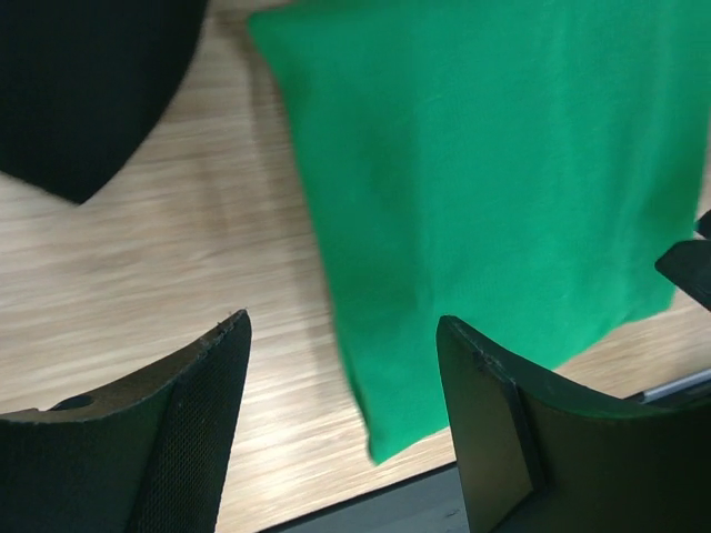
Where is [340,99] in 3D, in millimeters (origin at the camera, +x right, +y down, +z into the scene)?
(-5, -57, 147)

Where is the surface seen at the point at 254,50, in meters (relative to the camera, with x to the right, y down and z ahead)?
(-0.033, -0.071, 0.140)

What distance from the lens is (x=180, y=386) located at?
8.6cm

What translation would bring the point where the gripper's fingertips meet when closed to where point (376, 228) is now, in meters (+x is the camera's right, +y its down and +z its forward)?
(0.011, -0.034, 0.024)

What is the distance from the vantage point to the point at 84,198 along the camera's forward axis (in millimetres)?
140

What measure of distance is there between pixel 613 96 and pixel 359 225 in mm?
125

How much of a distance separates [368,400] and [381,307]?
5.2 centimetres

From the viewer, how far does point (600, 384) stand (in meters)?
0.298

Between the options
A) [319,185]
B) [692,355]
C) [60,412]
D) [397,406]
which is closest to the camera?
[60,412]

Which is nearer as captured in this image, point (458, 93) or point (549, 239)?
point (458, 93)

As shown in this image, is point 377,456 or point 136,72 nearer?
point 136,72

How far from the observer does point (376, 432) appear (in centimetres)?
22.1

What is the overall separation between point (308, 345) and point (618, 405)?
0.469 feet

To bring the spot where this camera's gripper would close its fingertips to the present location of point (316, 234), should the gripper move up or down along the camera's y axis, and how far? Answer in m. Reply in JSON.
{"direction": "up", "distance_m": 0.031}

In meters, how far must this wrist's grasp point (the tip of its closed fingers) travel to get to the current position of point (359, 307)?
0.039

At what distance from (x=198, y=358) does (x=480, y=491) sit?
0.241 feet

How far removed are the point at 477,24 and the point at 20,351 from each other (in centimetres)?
20.0

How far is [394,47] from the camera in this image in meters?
0.144

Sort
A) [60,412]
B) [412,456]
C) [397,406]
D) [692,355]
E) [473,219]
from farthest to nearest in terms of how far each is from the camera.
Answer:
[692,355], [412,456], [397,406], [473,219], [60,412]

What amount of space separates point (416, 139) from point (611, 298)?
0.490 ft

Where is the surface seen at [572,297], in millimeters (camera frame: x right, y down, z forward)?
(111, 14, 223)

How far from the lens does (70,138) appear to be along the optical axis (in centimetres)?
12.8

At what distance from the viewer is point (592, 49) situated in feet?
0.569

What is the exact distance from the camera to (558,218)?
203 millimetres

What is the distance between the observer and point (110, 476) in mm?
61

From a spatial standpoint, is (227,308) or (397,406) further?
(397,406)

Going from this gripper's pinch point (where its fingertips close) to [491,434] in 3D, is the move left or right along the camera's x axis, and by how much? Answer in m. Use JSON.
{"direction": "right", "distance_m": 0.033}
